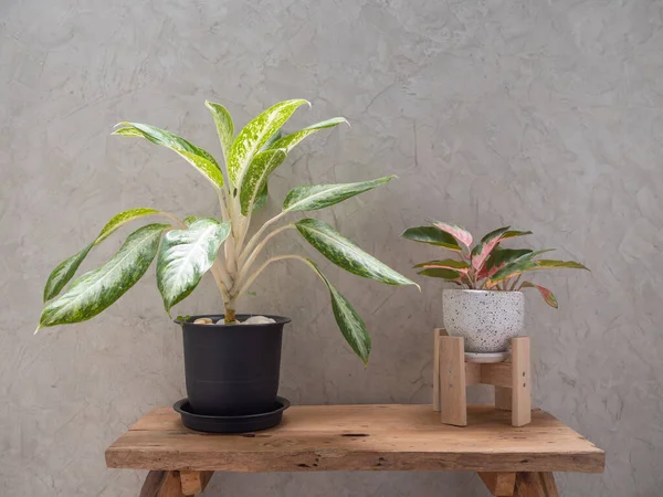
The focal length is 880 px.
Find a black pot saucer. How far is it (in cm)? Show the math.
Location: (231, 421)
Edges: (182, 420), (282, 416)
Size in pixels = √((282 - 182)² + (420 - 416)²) = 100 px
Physical size ≈ 16.3 cm
Depth = focal length × physical size / size in pixels = 880 × 16.3 / 100 = 143.4 cm
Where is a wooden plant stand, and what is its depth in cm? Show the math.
Location: (479, 373)
Edges: (433, 372), (530, 388)
Size in pixels = √((530 - 433)² + (388 - 372)²) = 98 px
Physical size ≈ 16.7 cm
Depth = focal length × physical size / size in pixels = 880 × 16.7 / 98 = 150.0 cm
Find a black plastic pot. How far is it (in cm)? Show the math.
Location: (232, 366)
Edges: (189, 401), (288, 319)
Size in pixels = √((288 - 189)² + (401 - 319)²) = 129 px
Physical size ≈ 21.1 cm
Depth = focal length × physical size / size in pixels = 880 × 21.1 / 129 = 143.9 cm
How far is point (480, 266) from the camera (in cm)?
150.5
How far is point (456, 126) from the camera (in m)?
1.709
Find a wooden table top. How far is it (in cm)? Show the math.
Location: (362, 444)
Edges: (106, 453), (592, 444)
Size in pixels = √((592 - 106)² + (453 - 444)²) = 486 px
Physical size ≈ 76.5 cm
Depth = focal length × physical size / size in pixels = 880 × 76.5 / 486 = 138.5 cm
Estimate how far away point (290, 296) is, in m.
1.690
